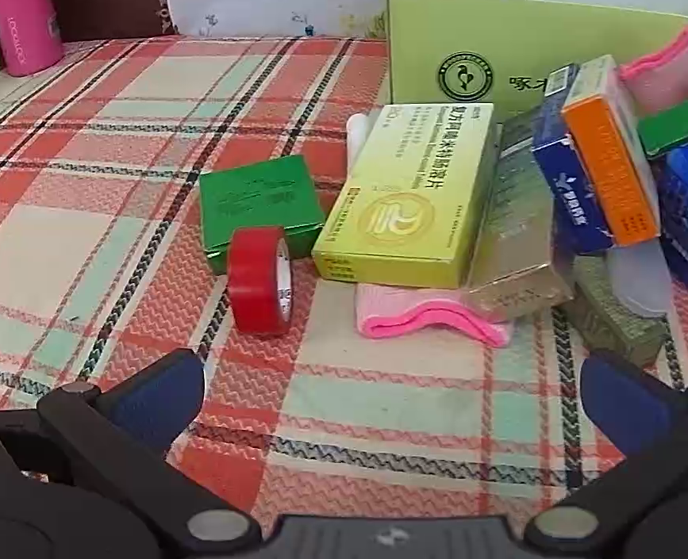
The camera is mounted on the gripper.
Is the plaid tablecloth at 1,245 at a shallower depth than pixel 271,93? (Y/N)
Y.
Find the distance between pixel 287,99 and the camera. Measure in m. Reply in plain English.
That's 0.39 m.
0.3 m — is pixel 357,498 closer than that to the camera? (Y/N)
Y.
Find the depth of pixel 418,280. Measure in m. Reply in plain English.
0.25 m, roughly.
